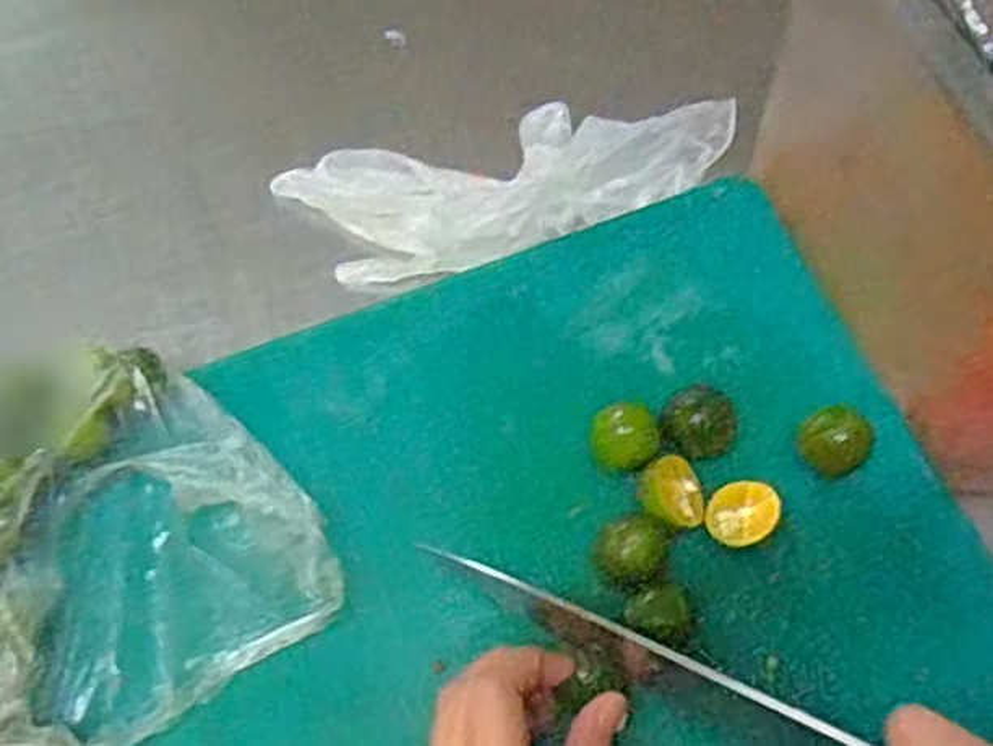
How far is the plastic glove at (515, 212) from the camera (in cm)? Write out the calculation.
Opposite edges: (276, 198), (728, 99)
True span ≈ 21.3 cm
Span in the image = √((728 - 276)² + (198 - 99)²) = 463 px
Focal length ≈ 1000 px
Depth = focal length × true span / span in the image = 1000 × 21.3 / 463 = 46.0 cm
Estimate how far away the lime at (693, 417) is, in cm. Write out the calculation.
Opposite edges: (659, 422), (738, 422)
True span ≈ 3.1 cm
Span in the image = 738 - 659 = 79 px
Depth = focal length × true span / span in the image = 1000 × 3.1 / 79 = 39.2 cm
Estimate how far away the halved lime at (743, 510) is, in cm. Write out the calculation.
Opposite edges: (704, 514), (782, 514)
True span ≈ 3.0 cm
Span in the image = 782 - 704 = 78 px
Depth = focal length × true span / span in the image = 1000 × 3.0 / 78 = 38.5 cm
